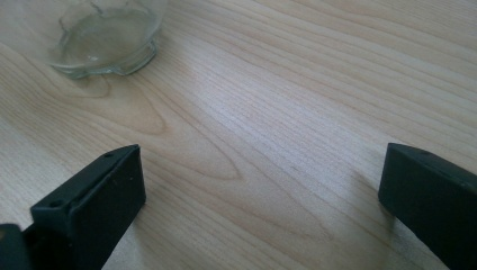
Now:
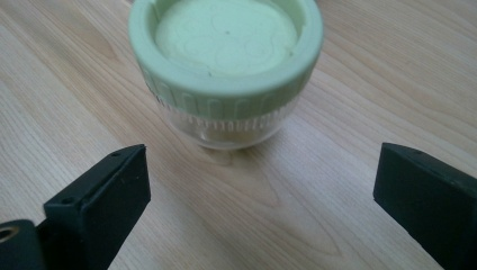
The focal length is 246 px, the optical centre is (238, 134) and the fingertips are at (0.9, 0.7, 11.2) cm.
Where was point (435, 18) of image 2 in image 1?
out of view
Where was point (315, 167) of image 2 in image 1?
[213, 85]
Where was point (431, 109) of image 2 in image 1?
[354, 14]
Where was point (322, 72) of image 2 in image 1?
out of view
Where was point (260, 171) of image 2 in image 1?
[144, 97]
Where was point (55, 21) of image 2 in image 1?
out of view
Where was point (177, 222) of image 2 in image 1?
[28, 167]
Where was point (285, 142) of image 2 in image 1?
[174, 62]
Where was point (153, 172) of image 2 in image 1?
[6, 115]
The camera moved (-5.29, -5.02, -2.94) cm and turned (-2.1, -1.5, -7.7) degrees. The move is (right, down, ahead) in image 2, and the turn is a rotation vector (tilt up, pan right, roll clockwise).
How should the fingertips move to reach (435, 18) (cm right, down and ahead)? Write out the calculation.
Same point in image 1: out of view, so can't triangulate
Depth by eye ≈ 21.2 cm
Right of the camera ≈ 17.3 cm
Down from the camera ≈ -10.1 cm
Offset = (right, down, depth) − fingertips = (17.3, -10.1, 21.2) − (0.9, 0.7, 11.2) = (16.4, -10.8, 10.0) cm
Between the fingers? no
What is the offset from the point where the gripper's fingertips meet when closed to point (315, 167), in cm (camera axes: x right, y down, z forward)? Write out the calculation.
Same point in image 1: (213, 85)
Lens distortion: small
With the camera's turn undone = (213, 85) rotated by (2.1, 1.5, 7.7) degrees = (227, 73)
Disparity in y = 73 − 167 = -94 px
Pixels from centre = 73 − 134 = -61 px
Depth = (focal length × move down − pixels from centre × move ahead) / disparity = (246 × (-5.02) − (-61) × (-2.94)) / (-94) = (-1234.92 − 179.34) / (-94) = -1414.26 / (-94) = 15.0 cm
Right of the camera = (x − centre x) × depth / focal length = (315 − 238) × 15.0 / 246 = 4.7 cm
Down from the camera = (y − centre y) × depth / focal length = (167 − 134) × 15.0 / 246 = 2.0 cm
Offset = (right, down, depth) − fingertips = (4.7, 2.0, 15.0) − (0.9, 0.7, 11.2) = (3.8, 1.3, 3.8) cm
Between the fingers? no
